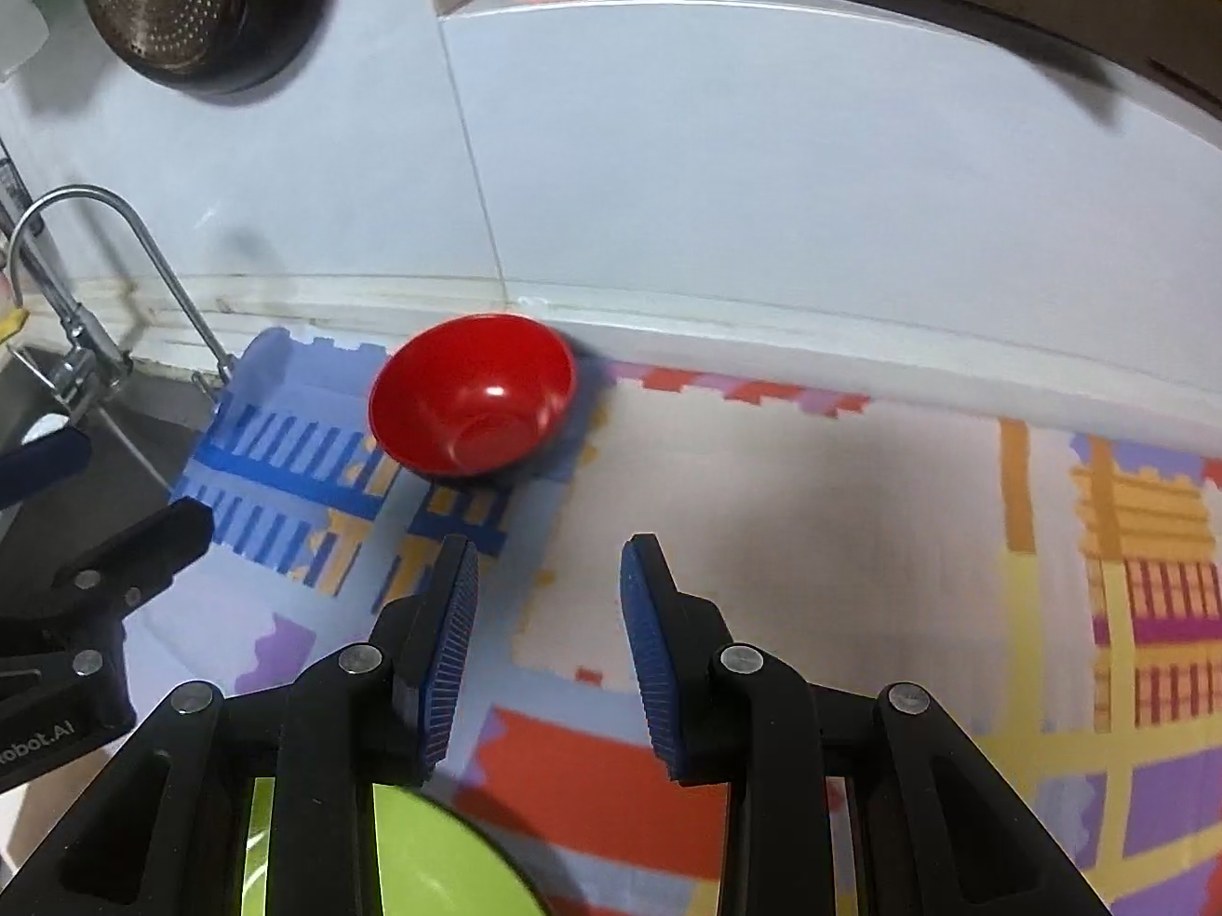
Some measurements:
Side to side, the width of the red bowl is about 5 inches.
In the real scene, the red bowl at [475, 392] and the sink tap at [92, 338] are separated by 18 inches, point to point.
The distance between the lens and the sink tap at [92, 338] is 19 inches.
